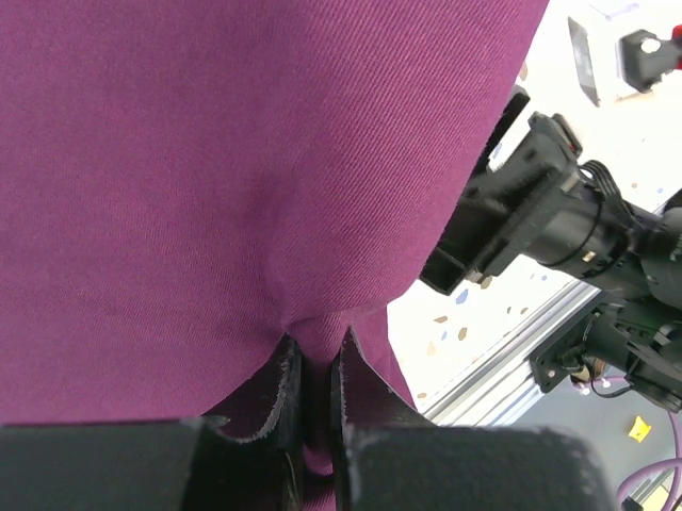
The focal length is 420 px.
Query: Find the depth of pixel column 555, row 293.
Result: 47.6 centimeters
Query: Given pixel column 102, row 80 and pixel column 629, row 138, return the one closer to the camera.
Result: pixel column 102, row 80
Query: Based on this photo, what's the distance between pixel column 25, row 204 and pixel column 102, row 80?
Result: 5.4 centimeters
Query: How far does pixel column 144, row 54 lie from the point of view of this shot?
Result: 12.8 centimeters
Query: Would pixel column 25, row 204 be more than 8 centimeters from the camera in this shot? (Y/N)
Result: Y
Query: What's the camera's distance to pixel column 164, row 102?
Result: 13.2 centimeters
